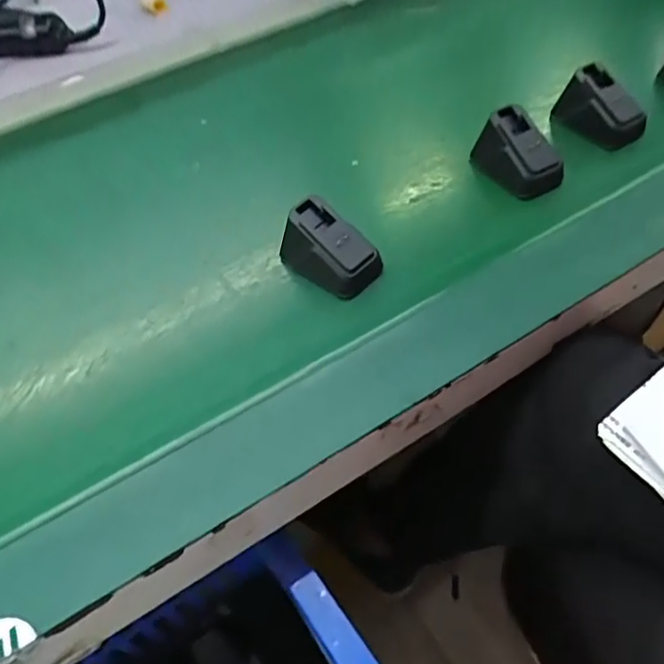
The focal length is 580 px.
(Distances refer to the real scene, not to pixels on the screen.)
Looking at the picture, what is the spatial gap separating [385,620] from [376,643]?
3.4 centimetres

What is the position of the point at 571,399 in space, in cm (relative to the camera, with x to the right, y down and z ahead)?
(14.9, 4.2, 35.9)

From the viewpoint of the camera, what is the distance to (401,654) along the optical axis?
829 millimetres

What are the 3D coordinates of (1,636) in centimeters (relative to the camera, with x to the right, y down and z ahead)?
(-15.7, 14.5, 27.4)

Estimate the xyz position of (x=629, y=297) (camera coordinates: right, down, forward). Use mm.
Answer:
(212, -24, 411)

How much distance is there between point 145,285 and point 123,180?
22.3cm

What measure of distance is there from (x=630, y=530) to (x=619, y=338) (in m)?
0.124

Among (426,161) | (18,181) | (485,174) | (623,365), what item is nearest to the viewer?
(623,365)

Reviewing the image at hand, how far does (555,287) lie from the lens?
14.87 inches

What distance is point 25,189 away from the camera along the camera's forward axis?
36.90 inches

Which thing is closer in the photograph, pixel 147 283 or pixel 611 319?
pixel 611 319

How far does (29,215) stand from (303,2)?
567mm

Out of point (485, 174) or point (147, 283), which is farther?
point (147, 283)

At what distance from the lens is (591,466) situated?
34.8 centimetres

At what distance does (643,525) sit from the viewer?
0.351m

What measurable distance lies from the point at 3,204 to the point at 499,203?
829mm

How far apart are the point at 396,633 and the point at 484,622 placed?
16.5 centimetres

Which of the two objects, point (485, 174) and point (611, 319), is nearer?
point (611, 319)

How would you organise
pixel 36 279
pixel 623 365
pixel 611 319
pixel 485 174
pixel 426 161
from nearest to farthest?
pixel 623 365 < pixel 611 319 < pixel 485 174 < pixel 426 161 < pixel 36 279

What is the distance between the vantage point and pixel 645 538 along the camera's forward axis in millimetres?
355

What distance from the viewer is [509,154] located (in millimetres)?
435

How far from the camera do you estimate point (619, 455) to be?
13.38 inches

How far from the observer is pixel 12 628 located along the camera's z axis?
0.276m
